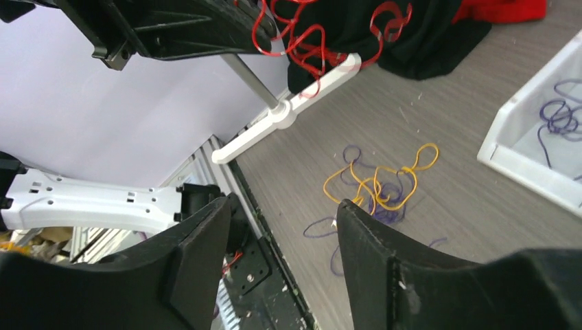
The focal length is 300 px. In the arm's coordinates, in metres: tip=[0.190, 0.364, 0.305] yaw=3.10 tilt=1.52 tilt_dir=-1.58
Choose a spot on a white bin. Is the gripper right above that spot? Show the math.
White bin: at (512, 152)
Spot straight below the gripper: (411, 308)
Offset right in the picture ≈ 0.154 m
Offset up in the picture ≈ 0.134 m
Picture right, in the arm's axes = (cos(yaw), sin(yaw)) = (cos(3.10), sin(3.10)) = (-0.999, 0.042)
Picture up, in the arm's axes = (-sin(yaw), cos(yaw)) = (-0.042, -0.999)
Move = offset right * picture right + offset up * picture up = 0.154 * (-0.999, 0.042) + 0.134 * (-0.042, -0.999) = (-0.159, -0.127) m
New position = tip + move = (0.190, 0.364) + (-0.159, -0.127) = (0.031, 0.237) m
Length of the move = sqrt((-0.159)^2 + (-0.127)^2) = 0.203 m
Lined up (within 0.02 m)? 0.203 >= 0.02, so no
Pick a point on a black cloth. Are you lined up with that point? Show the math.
Black cloth: at (435, 42)
Spot straight below the gripper: (411, 308)
Offset right in the picture ≈ 0.135 m
Offset up in the picture ≈ 0.337 m
Picture right, in the arm's axes = (cos(yaw), sin(yaw)) = (cos(3.10), sin(3.10)) = (-0.999, 0.042)
Picture up, in the arm's axes = (-sin(yaw), cos(yaw)) = (-0.042, -0.999)
Move = offset right * picture right + offset up * picture up = 0.135 * (-0.999, 0.042) + 0.337 * (-0.042, -0.999) = (-0.149, -0.331) m
New position = tip + move = (0.190, 0.364) + (-0.149, -0.331) = (0.041, 0.033) m
Length of the move = sqrt((-0.149)^2 + (-0.331)^2) = 0.363 m
Lined up (within 0.02 m)? 0.363 >= 0.02, so no
